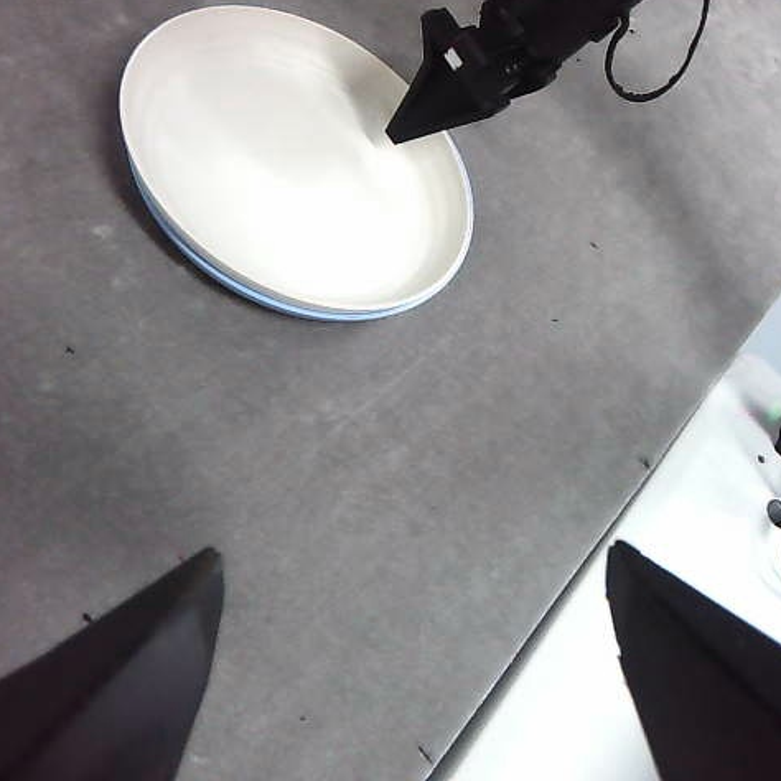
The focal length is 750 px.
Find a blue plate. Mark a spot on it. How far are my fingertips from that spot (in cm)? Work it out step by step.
Where the fingertips would meet: at (423, 566), depth ≈ 12.3 cm
Blue plate: at (233, 284), depth ≈ 38.3 cm
Forward = object depth - fingertip depth = 38.3 - 12.3 = 26.0 cm
Right of the fingertips ≈ -9.5 cm
Down from the fingertips ≈ -8.2 cm
Distance = √(forward² + right² + down²) = √(26.0² + (-9.5)² + (-8.2)²) = 28.9 cm
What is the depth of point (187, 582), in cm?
10.7
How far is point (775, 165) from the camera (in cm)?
66.9
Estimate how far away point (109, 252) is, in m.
0.378
